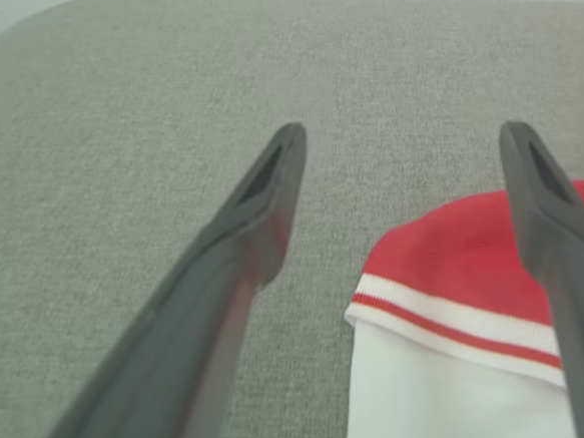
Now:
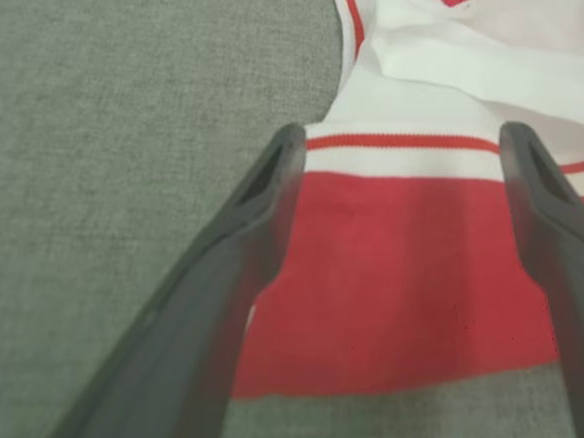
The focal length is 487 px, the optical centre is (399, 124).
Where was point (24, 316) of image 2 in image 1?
[342, 297]
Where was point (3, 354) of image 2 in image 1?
[335, 317]
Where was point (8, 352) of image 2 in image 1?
[338, 316]
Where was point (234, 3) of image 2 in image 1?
[420, 110]
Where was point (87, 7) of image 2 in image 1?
[335, 124]
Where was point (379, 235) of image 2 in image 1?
hidden
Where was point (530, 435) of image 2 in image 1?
out of view
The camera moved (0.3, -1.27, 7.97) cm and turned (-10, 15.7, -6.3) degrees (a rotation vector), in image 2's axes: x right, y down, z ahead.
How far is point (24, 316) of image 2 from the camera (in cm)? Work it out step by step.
In image 1: (342, 297)
Lens distortion: too large to triangulate
Depth by eye ≈ 10.0 cm
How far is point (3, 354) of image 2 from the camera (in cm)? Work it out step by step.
In image 1: (335, 317)
Lens distortion: too large to triangulate
Depth by eye ≈ 9.6 cm
